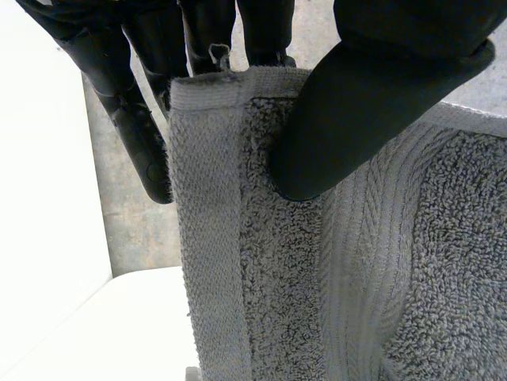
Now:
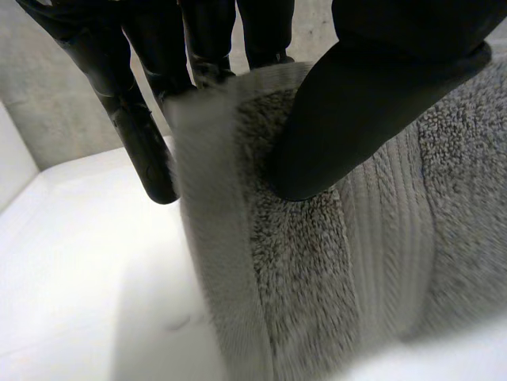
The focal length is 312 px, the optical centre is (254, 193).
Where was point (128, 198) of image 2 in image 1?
[180, 336]
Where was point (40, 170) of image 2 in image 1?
[113, 275]
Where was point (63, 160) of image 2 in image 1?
[136, 269]
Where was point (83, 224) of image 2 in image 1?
[127, 362]
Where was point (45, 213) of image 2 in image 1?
[98, 334]
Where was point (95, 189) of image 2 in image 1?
[152, 314]
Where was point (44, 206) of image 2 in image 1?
[101, 324]
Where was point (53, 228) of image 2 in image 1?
[98, 359]
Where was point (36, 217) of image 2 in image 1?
[89, 337]
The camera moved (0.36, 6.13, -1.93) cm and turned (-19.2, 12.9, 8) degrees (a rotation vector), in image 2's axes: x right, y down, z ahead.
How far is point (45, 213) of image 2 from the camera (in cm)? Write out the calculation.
In image 1: (98, 334)
Lens distortion: small
With the camera's turn undone = (98, 334) rotated by (19.2, -12.9, -8) degrees = (37, 257)
Parallax in y = 257 - 213 = 44 px
Pixels from centre = 257 - 193 = 64 px
Depth = (focal length * move down - pixels from centre * move ahead) / parallax = (312 * 6.13 - 64 * (-1.93)) / 44 = (1912.56 - (-123.52)) / 44 = 2036.08 / 44 = 46.3 cm
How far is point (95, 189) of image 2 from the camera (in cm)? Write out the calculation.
In image 1: (152, 314)
Lens distortion: small
With the camera's turn undone = (152, 314) rotated by (19.2, -12.9, -8) degrees = (90, 228)
Parallax in y = 228 - 189 = 39 px
Pixels from centre = 228 - 193 = 35 px
Depth = (focal length * move down - pixels from centre * move ahead) / parallax = (312 * 6.13 - 35 * (-1.93)) / 39 = (1912.56 - (-67.55)) / 39 = 1980.11 / 39 = 50.8 cm
